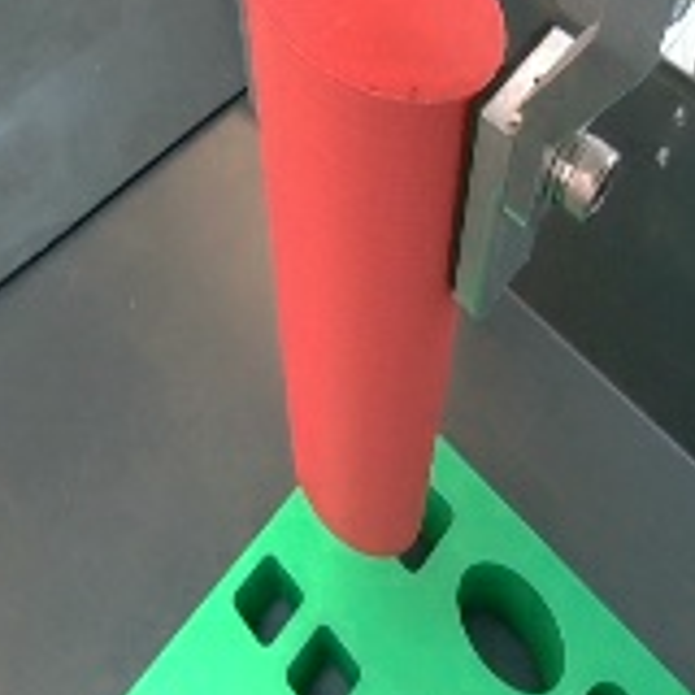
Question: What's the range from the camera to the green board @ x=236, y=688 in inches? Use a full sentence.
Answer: By my estimate, the green board @ x=236, y=688 is 12.7 inches from the camera.

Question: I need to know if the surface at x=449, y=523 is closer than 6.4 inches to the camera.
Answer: no

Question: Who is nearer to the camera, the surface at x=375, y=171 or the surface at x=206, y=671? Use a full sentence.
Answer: Of the surface at x=206, y=671 and the surface at x=375, y=171, the one nearer the lens is the surface at x=375, y=171.

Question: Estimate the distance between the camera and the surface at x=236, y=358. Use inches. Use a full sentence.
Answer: The distance from the camera to the surface at x=236, y=358 is 18.3 inches.

